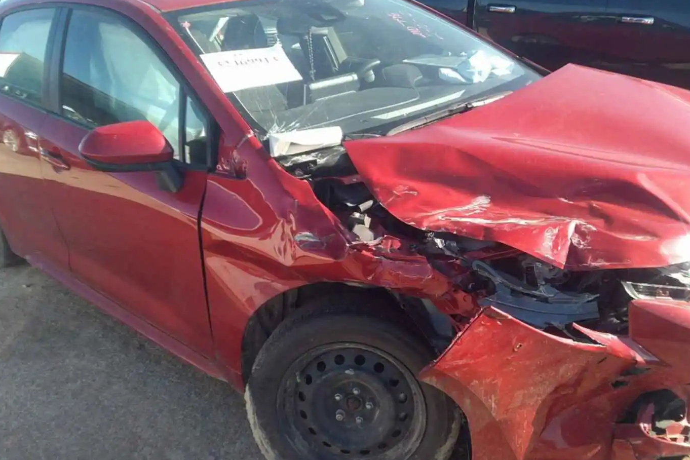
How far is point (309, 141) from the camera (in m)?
2.592
